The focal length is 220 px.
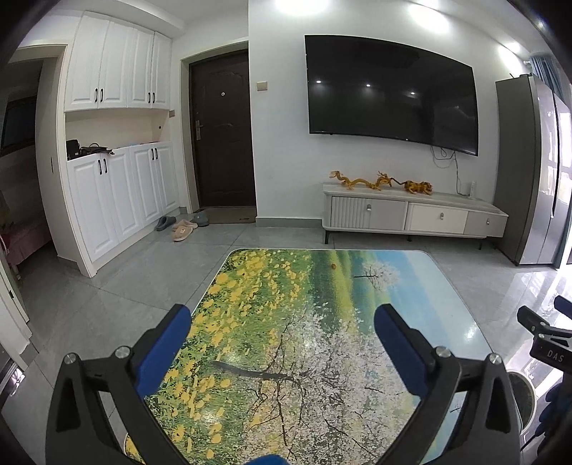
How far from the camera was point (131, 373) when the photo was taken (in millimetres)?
55

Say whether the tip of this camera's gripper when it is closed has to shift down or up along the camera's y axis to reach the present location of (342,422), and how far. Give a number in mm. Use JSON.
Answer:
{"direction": "down", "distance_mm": 194}

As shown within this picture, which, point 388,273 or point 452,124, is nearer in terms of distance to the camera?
point 388,273

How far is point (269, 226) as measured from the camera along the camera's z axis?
2.040m

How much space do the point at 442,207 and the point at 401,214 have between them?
0.380m

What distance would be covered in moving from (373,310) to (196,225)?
6.728 ft

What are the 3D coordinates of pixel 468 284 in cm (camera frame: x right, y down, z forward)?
(124.4, 28.8, 106.3)

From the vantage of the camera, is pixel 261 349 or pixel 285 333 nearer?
pixel 261 349

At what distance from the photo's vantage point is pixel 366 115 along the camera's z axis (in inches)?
55.35

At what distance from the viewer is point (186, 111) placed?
7.039ft

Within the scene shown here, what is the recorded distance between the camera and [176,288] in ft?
4.000

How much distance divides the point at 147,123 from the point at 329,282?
2.706m

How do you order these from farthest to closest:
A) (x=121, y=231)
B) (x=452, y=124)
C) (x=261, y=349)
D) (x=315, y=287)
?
(x=121, y=231) > (x=452, y=124) > (x=315, y=287) > (x=261, y=349)

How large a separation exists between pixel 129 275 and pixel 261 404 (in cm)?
156.9

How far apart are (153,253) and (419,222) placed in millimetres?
2181

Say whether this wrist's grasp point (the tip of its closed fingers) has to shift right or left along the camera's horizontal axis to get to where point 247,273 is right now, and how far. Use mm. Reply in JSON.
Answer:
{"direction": "left", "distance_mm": 86}

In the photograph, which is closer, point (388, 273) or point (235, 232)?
point (388, 273)

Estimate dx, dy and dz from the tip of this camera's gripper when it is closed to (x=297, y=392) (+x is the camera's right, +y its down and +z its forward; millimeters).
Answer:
(21, 172, 119)

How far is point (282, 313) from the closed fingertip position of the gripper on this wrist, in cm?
28.6

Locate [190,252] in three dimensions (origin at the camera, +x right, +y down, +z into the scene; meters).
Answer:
(-0.741, 0.089, 1.643)

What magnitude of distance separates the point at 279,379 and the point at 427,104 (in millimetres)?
2012

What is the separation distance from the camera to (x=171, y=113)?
2056 millimetres

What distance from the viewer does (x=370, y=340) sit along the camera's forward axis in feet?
1.055

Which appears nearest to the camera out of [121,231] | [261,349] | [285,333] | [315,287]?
[261,349]

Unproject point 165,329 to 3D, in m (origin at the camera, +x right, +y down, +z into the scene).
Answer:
(-0.051, 0.038, 0.080)

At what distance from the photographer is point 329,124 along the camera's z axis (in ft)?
4.884

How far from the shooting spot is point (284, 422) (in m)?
0.206
